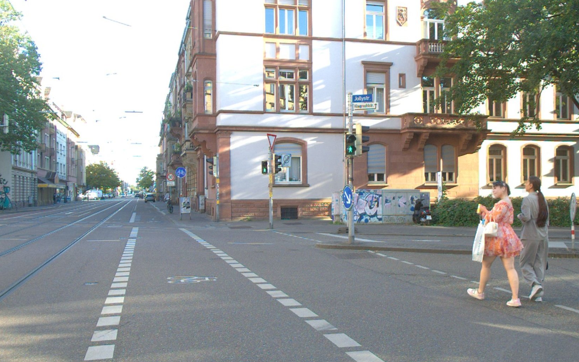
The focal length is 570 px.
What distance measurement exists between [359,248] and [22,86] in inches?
1897

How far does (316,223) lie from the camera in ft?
92.7

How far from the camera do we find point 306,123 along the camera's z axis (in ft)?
104

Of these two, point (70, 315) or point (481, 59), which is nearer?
point (70, 315)

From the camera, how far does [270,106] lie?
120ft

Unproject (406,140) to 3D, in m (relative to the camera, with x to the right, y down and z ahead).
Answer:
(6.68, -2.21, 32.65)

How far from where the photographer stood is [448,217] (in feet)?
85.7

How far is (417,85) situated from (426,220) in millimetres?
10069

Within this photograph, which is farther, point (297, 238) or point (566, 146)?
point (566, 146)

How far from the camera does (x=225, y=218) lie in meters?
30.4

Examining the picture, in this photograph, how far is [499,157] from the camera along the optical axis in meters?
35.2

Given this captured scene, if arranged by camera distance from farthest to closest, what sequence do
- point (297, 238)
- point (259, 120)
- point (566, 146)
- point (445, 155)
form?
point (566, 146) → point (445, 155) → point (259, 120) → point (297, 238)

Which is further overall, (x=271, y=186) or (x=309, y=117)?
(x=309, y=117)

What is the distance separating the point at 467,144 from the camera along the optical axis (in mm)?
34075

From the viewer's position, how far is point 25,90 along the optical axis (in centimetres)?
5335

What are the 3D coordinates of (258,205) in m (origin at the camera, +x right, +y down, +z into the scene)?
(-1.66, 1.28, 30.94)

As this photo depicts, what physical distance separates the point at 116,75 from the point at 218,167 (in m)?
8.92

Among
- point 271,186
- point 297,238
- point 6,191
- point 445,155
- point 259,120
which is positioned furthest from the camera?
point 6,191

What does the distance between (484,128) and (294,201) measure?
12.0 m

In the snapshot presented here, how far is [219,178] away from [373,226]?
8.85m

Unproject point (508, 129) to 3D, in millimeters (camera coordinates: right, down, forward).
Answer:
(13433, -3006, 35060)

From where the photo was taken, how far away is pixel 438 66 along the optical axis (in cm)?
3384

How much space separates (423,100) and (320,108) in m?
6.38
